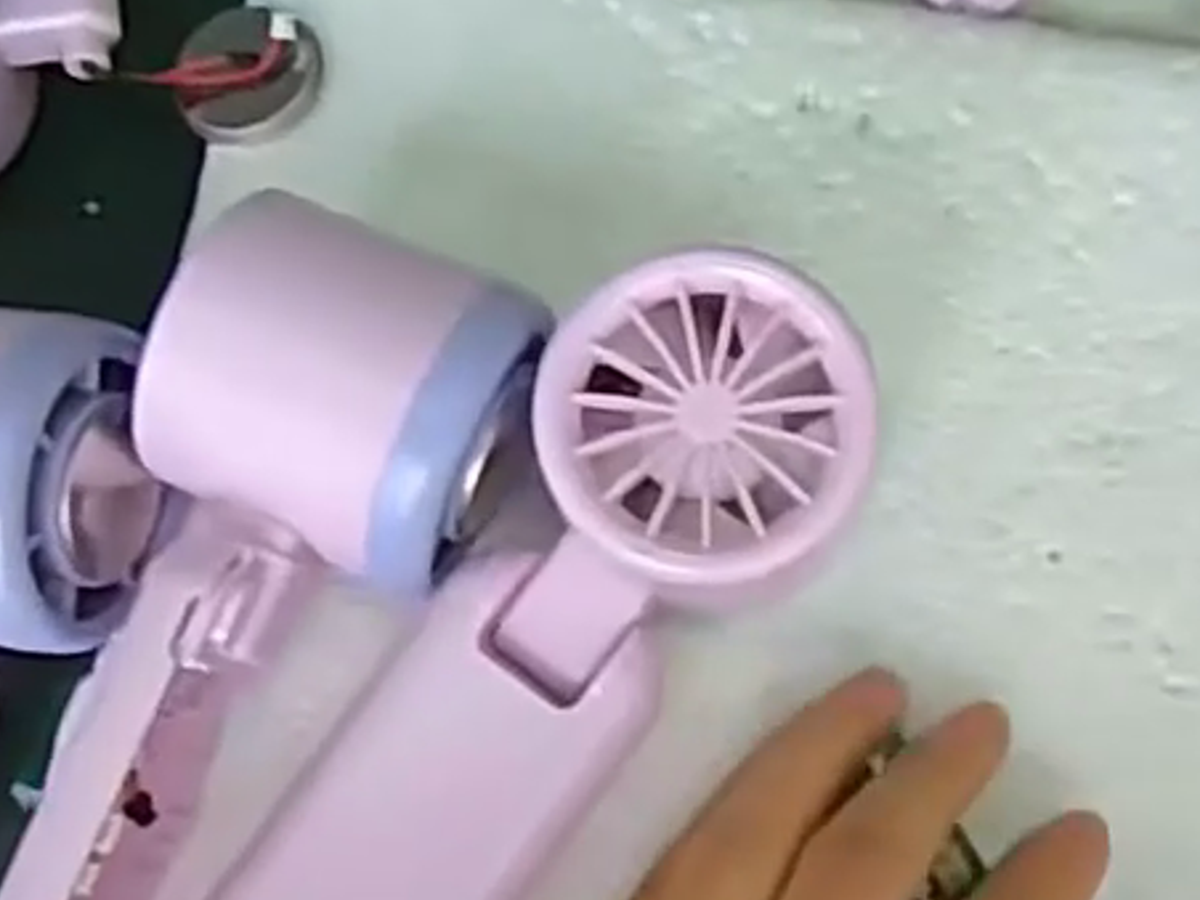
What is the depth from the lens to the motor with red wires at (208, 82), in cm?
32.0
